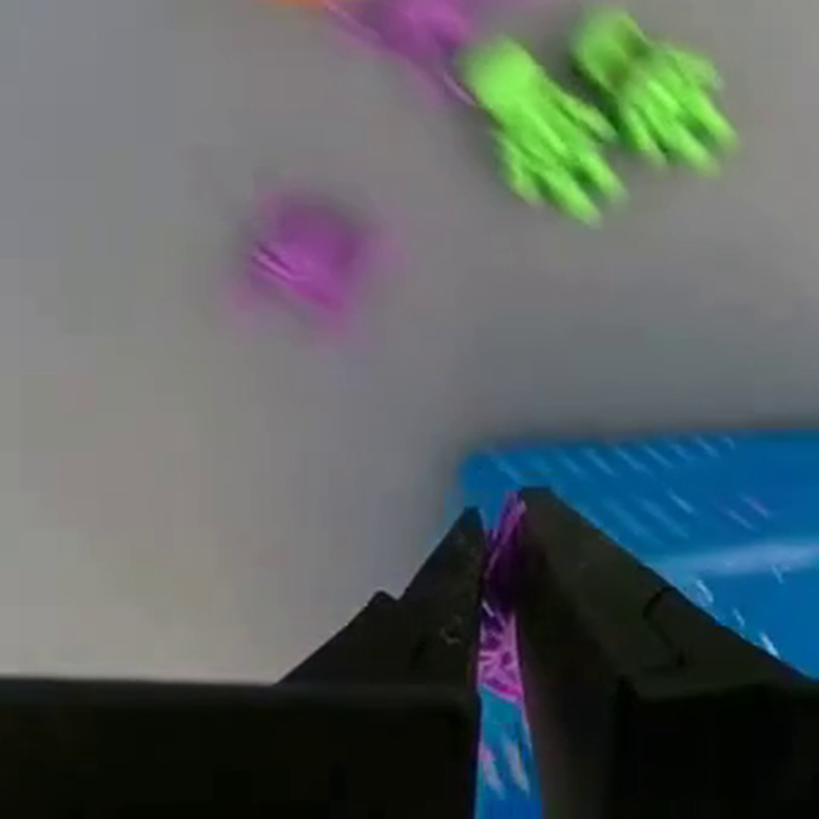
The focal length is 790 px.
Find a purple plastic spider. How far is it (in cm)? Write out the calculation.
Location: (312, 240)
Edges: (257, 230), (359, 279)
Size in pixels = sqrt((359 - 257)^2 + (279 - 230)^2) = 113 px
Physical size ≈ 2.1 cm
Distance from the camera = focal length * physical size / size in pixels = 790 * 2.1 / 113 = 14.7 cm
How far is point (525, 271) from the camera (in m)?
0.158
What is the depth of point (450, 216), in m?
0.150
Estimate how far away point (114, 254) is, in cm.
13.9
